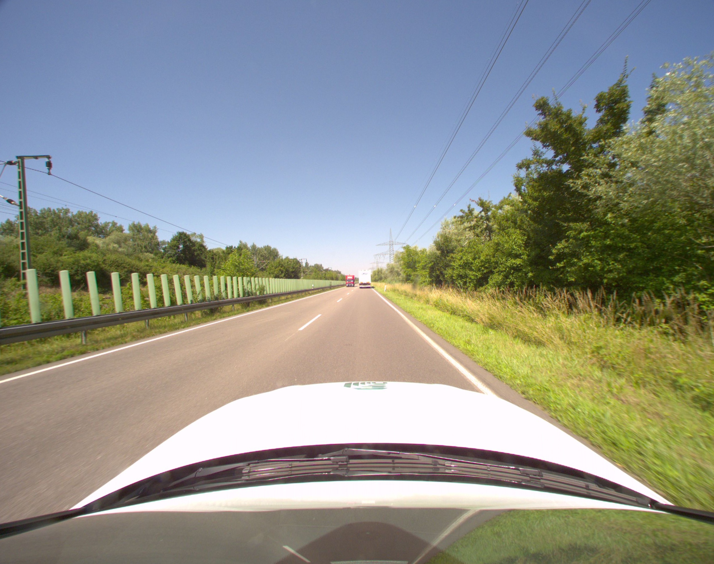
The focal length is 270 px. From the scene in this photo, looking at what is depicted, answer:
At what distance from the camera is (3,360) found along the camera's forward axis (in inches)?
212

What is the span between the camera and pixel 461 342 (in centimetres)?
619

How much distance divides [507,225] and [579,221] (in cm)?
370

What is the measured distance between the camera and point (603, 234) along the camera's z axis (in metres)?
7.87

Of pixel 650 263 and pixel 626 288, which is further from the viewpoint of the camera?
pixel 626 288

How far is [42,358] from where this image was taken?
215 inches

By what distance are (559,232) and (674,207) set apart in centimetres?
485

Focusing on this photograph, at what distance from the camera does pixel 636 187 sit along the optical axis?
20.9 ft

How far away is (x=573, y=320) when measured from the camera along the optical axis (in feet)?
18.0

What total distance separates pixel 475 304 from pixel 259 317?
9.28 meters

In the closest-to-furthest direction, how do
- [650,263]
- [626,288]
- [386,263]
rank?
[650,263]
[626,288]
[386,263]

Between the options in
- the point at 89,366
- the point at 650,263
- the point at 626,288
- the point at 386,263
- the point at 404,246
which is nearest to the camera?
the point at 89,366

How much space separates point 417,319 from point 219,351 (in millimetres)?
6929

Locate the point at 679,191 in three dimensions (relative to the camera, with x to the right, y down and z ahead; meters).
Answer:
(7.16, -1.97, 6.03)

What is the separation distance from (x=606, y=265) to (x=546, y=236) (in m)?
2.84

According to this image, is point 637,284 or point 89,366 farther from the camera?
point 637,284

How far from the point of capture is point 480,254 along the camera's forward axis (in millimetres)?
15742

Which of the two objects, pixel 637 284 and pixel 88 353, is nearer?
pixel 88 353

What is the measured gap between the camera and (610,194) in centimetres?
675

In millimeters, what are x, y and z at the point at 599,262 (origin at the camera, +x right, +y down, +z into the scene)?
(6759, -498, 7594)

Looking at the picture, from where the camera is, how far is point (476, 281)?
16.2 meters

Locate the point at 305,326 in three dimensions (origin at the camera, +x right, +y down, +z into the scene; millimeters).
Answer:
(-1976, 1584, 9294)

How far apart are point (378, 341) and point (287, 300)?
56.6 feet
